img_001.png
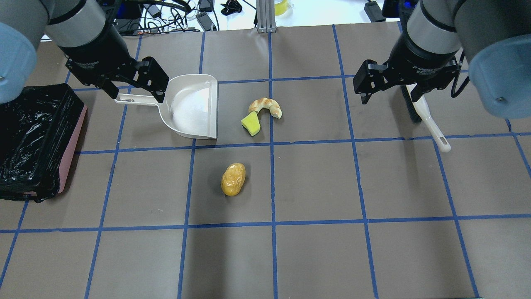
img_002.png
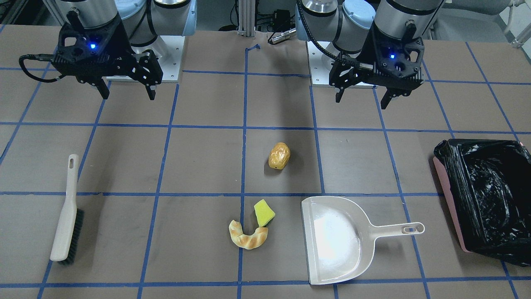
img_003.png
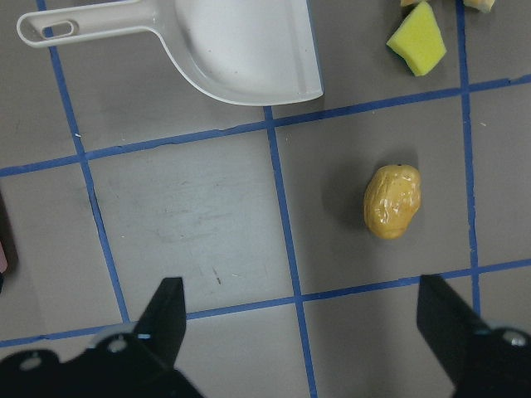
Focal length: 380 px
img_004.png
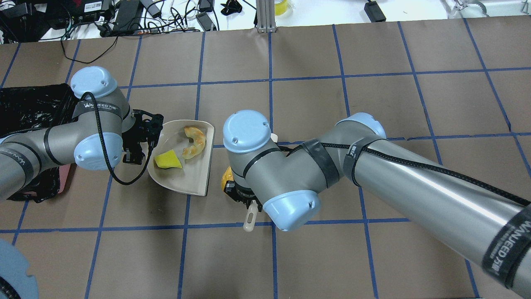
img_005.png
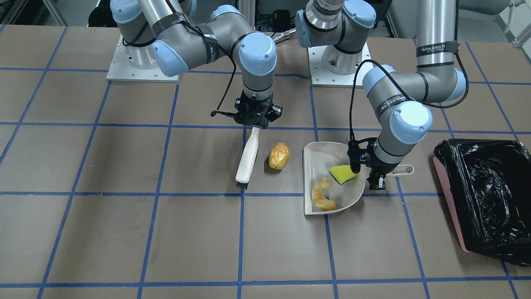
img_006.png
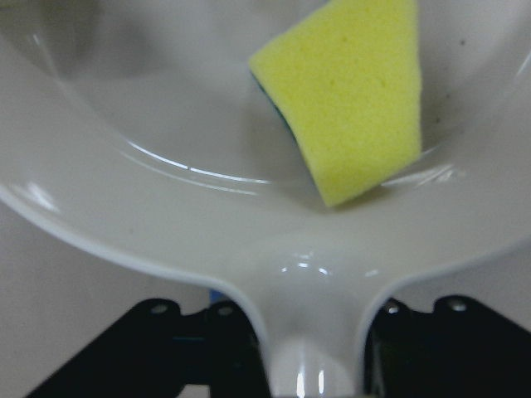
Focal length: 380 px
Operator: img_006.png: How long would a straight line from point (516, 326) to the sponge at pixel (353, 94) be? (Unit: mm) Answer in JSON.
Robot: {"result_mm": 88}
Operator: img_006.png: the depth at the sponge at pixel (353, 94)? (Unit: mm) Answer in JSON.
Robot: {"result_mm": 139}
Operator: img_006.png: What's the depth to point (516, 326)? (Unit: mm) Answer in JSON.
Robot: {"result_mm": 94}
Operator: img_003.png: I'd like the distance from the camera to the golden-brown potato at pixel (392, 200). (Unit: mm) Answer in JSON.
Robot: {"result_mm": 442}
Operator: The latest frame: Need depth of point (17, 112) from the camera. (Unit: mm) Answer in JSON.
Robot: {"result_mm": 141}
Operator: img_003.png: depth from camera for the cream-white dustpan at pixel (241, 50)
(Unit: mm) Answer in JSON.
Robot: {"result_mm": 441}
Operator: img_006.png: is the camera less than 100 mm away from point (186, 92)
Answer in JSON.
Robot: {"result": false}
